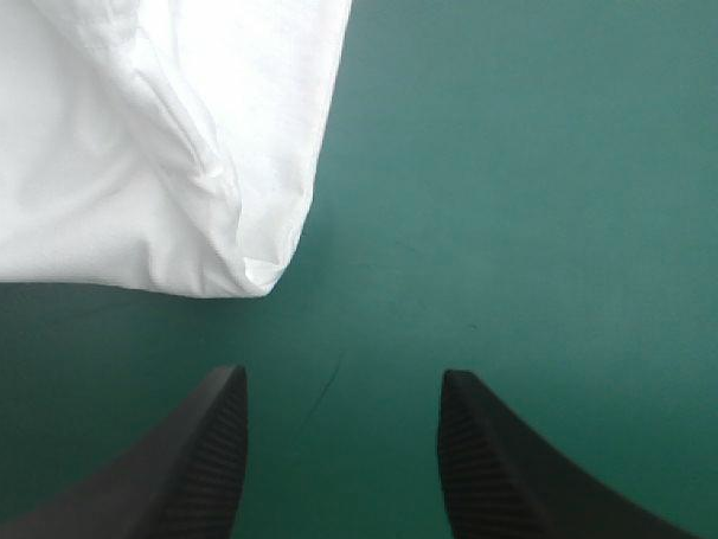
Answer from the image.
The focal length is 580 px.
The approach depth from the fingertips to the white cloth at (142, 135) is about 7 cm.
To reach the white cloth, the hand has to go left.
Aligning the fingers with the white cloth, as seen in the wrist camera, takes a vertical move of 5 cm up.
